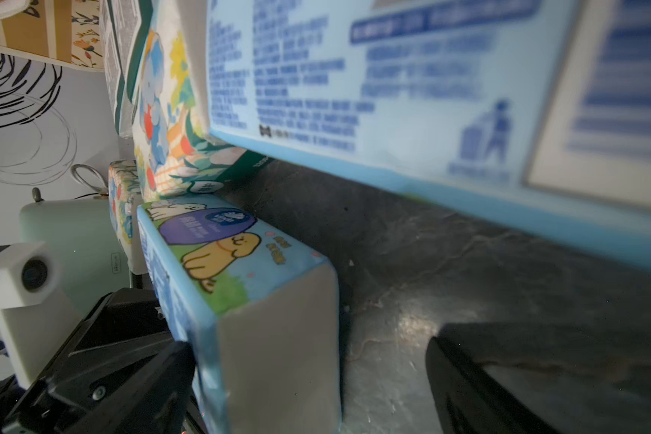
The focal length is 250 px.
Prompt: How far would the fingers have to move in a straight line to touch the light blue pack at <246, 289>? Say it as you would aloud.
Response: three centimetres

